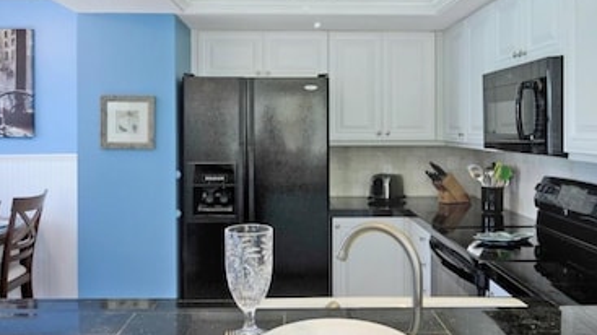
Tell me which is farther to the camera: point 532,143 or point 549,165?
point 549,165

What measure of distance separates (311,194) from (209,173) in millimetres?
677

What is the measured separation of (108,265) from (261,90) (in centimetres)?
150

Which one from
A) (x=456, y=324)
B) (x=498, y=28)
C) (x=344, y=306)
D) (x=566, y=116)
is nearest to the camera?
(x=456, y=324)

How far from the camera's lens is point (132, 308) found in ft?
3.95

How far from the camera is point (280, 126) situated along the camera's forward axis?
333 centimetres

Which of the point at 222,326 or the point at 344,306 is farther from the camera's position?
the point at 344,306

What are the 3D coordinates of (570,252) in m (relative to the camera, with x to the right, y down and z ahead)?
(1.24, 0.39, 2.30)

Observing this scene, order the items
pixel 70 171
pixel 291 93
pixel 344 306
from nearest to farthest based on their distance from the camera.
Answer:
pixel 344 306 → pixel 291 93 → pixel 70 171

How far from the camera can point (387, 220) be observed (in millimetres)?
3449

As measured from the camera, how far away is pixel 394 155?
13.4ft

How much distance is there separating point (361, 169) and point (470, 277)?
189 cm

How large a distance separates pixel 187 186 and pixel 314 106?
970 millimetres

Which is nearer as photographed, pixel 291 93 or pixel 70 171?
pixel 291 93

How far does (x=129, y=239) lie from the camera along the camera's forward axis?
3.34 meters

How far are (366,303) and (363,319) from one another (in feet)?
1.01

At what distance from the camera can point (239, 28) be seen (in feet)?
12.0

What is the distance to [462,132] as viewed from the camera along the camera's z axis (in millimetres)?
3384

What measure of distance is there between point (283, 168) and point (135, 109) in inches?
39.8

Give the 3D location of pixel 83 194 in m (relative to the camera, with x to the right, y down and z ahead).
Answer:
(-1.37, 0.17, 3.33)

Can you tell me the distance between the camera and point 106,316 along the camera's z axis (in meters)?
1.14

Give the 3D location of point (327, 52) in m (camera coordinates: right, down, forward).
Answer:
(0.22, -0.84, 3.74)

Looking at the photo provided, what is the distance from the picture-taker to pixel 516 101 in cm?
243
